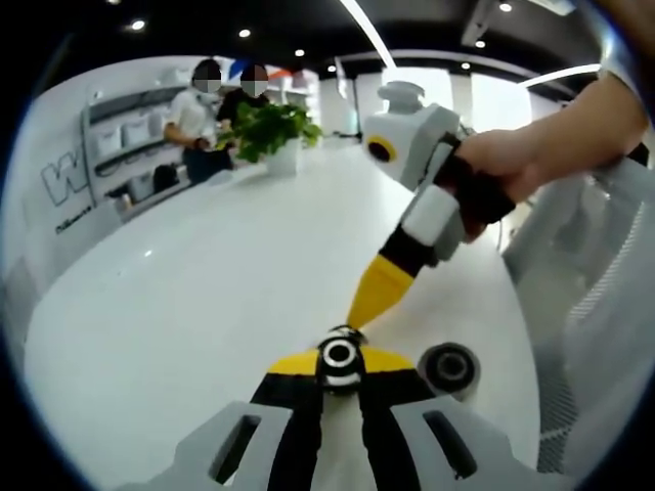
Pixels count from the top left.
- How much further from the lens than the wheel at 340,358 is pixel 455,96 in inches? Digits only.
= 123.9
- Which is nearest the camera out of pixel 426,140 and pixel 396,317?
= pixel 426,140
- depth from camera for pixel 468,246
Measure in inches. Digits only.
= 9.5
- Is it more than 2 inches from the camera to pixel 404,94? Reply YES or NO.
= YES
